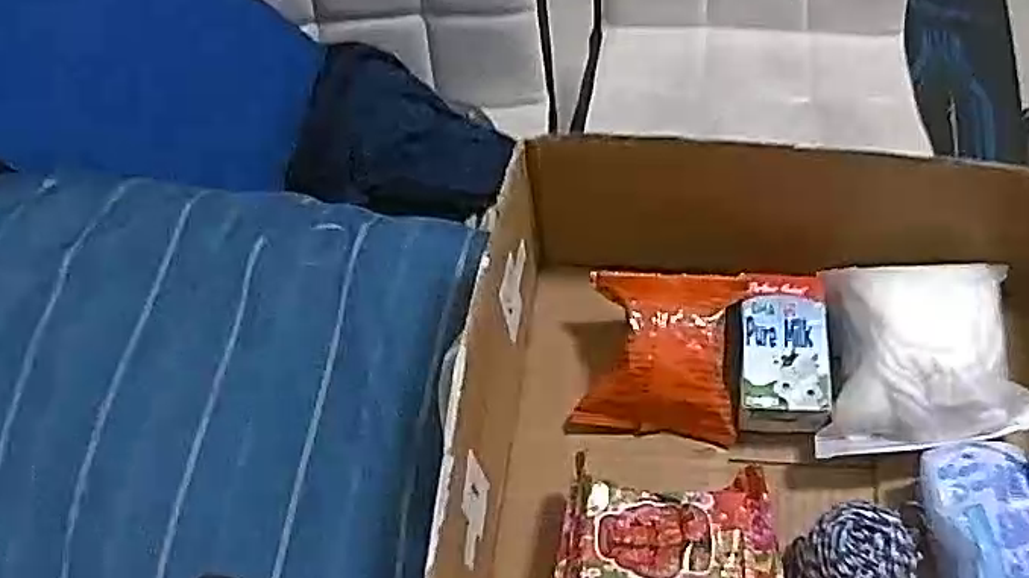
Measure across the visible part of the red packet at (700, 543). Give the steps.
Physical span: about 10.6 cm
Edge pixels: (562, 537), (780, 548)
Span in the image = sqrt((780 - 562)^2 + (548 - 537)^2) = 218 px
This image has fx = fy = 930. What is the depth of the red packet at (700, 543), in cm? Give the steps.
Depth = focal length * physical span / span in the image = 930 * 10.6 / 218 = 45.2 cm
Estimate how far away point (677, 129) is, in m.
1.04
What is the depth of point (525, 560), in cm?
45.3
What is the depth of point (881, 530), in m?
0.42
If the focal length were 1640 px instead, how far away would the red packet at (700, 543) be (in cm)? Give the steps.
Depth = focal length * physical span / span in the image = 1640 * 10.6 / 218 = 79.7 cm
